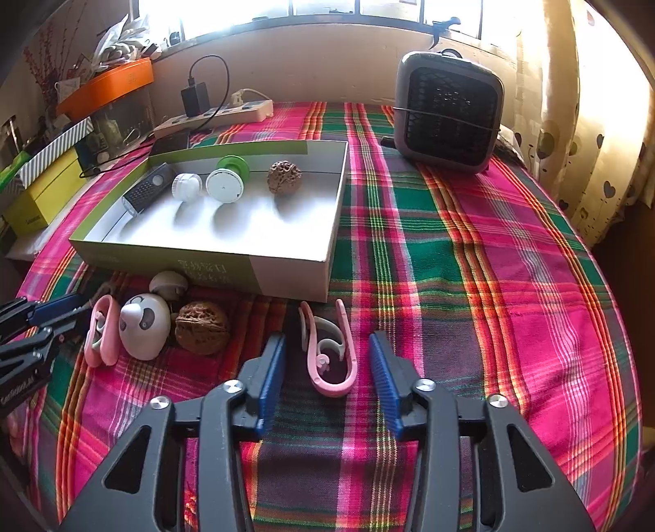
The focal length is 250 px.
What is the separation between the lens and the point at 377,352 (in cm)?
10.1

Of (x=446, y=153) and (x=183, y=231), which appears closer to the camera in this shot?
(x=183, y=231)

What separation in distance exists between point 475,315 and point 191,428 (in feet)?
0.513

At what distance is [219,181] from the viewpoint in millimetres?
187

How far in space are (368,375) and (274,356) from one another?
4.9 cm

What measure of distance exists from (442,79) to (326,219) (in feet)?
0.621

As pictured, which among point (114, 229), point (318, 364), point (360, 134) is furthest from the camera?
point (360, 134)

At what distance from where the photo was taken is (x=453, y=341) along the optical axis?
125 millimetres

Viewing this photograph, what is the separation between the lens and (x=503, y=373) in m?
0.109

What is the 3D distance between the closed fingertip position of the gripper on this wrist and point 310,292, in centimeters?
2.9

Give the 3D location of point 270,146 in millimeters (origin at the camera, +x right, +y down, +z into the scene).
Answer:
(-53, -123, 215)

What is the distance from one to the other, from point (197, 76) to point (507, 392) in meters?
0.750

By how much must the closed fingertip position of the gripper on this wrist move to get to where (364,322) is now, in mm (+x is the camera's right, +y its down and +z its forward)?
(20, -10, 5)

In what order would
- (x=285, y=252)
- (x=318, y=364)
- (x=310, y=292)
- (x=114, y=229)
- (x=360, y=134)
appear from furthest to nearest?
(x=360, y=134), (x=114, y=229), (x=285, y=252), (x=310, y=292), (x=318, y=364)

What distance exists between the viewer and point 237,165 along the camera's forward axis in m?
0.203

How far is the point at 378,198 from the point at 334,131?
18.0 centimetres

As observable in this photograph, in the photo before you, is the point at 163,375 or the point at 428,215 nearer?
the point at 163,375

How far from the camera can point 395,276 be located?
0.507ft

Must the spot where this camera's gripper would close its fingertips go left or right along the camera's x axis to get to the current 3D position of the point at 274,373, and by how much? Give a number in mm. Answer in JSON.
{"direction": "left", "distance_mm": 21}

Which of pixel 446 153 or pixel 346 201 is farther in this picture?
pixel 446 153

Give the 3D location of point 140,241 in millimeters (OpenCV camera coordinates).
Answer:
(-167, -29, 180)

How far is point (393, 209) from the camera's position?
199mm

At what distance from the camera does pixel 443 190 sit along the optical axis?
21.6cm

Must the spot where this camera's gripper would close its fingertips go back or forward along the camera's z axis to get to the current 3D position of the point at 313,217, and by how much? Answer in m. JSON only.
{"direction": "forward", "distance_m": 0.059}

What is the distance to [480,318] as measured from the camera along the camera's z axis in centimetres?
13.2

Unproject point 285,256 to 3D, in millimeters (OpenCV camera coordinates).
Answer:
(-19, -8, 116)

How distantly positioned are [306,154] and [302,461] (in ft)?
0.771
